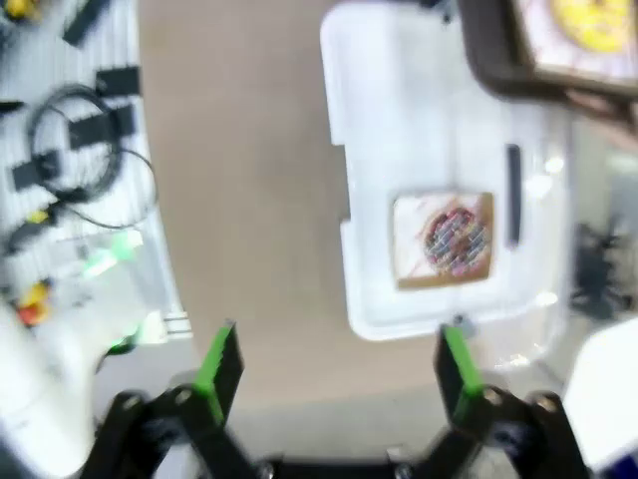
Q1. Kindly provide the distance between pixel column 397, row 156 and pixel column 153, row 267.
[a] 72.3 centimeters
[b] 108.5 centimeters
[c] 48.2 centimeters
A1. c

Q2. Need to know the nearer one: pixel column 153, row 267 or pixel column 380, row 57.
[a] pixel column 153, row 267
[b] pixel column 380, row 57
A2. b

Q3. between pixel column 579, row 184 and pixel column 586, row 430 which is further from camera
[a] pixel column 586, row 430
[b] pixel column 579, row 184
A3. a

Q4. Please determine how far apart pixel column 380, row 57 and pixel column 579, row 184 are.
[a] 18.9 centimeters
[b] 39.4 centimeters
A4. b

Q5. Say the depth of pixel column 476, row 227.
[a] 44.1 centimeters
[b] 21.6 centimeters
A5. a

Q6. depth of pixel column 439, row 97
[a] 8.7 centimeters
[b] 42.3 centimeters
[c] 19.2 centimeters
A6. b

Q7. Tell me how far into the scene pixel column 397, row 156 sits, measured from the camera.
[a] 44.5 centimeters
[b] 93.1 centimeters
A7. a

